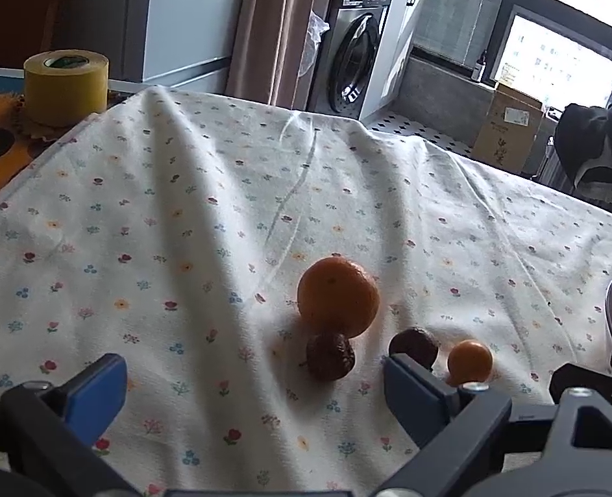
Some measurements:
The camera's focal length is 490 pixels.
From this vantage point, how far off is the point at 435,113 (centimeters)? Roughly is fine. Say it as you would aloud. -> two hundred seventy centimetres
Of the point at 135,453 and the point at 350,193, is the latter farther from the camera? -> yep
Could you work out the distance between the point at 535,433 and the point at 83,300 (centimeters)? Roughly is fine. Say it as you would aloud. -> twenty-two centimetres
